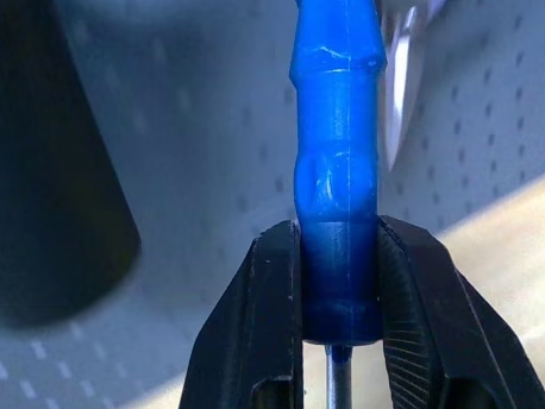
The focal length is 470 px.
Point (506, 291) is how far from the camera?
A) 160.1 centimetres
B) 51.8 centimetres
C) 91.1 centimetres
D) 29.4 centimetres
D
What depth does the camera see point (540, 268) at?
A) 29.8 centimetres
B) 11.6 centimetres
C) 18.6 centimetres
A
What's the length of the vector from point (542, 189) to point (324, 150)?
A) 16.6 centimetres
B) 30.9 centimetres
B
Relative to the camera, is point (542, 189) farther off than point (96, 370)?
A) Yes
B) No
A
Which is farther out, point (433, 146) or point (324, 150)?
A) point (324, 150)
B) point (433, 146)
B
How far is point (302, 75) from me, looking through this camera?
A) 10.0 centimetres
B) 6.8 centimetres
A
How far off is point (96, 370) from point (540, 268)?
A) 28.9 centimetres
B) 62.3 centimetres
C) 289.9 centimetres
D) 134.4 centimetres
A
